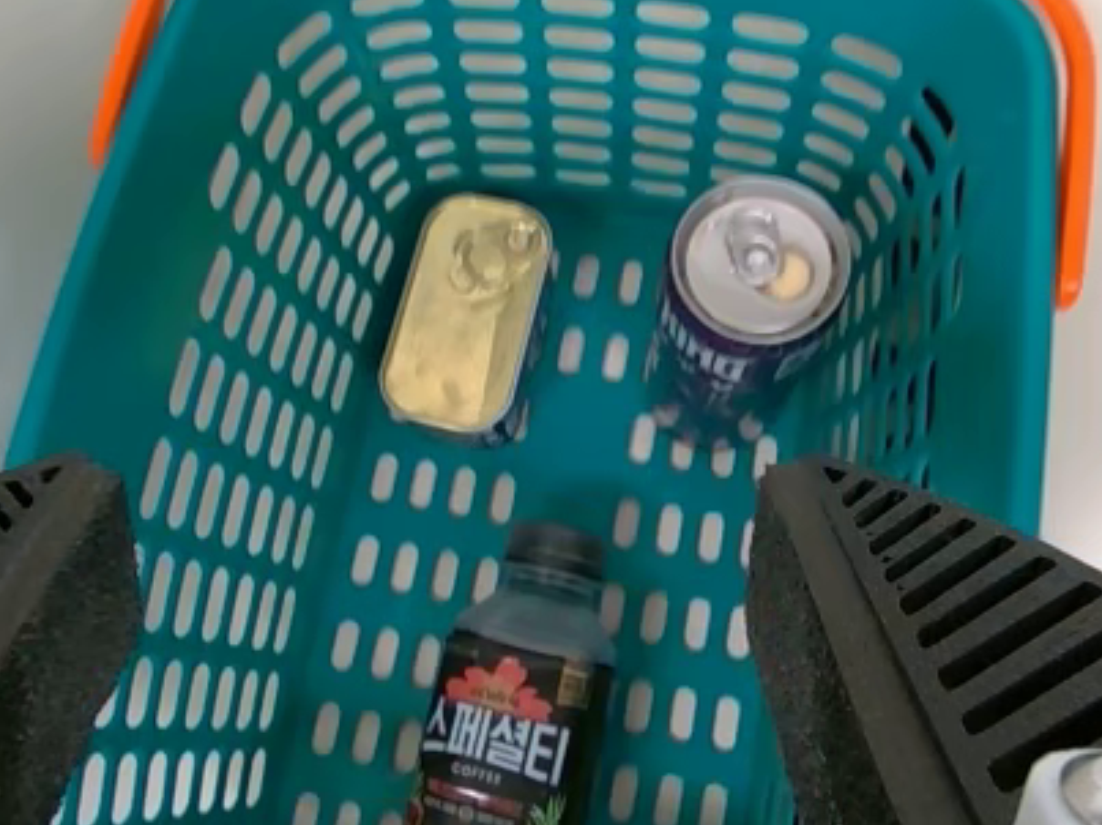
If you were moving the purple drink can located at 761,255 instead, would you move it left or right, as the camera sees it, to put it dead centre?
left
Sweeping your gaze from the left side of the picture, which of the purple drink can located at 761,255 or the bottle located at 523,678 would you notice earlier?
the bottle
